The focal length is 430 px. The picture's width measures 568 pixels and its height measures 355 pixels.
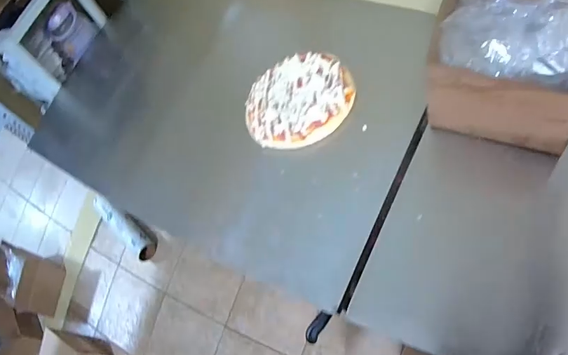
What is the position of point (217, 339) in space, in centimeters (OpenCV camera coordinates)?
(-25.5, 54.4, 141.7)

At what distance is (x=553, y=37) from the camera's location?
0.465 m

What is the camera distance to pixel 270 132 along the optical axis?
0.738 meters

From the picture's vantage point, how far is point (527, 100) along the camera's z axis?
1.621ft

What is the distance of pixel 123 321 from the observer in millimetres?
1559

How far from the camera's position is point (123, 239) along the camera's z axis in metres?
1.618

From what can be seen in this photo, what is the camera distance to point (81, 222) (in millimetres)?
1819

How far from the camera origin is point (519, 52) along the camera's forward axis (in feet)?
1.587

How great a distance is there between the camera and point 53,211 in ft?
6.229

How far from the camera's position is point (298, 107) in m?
0.740
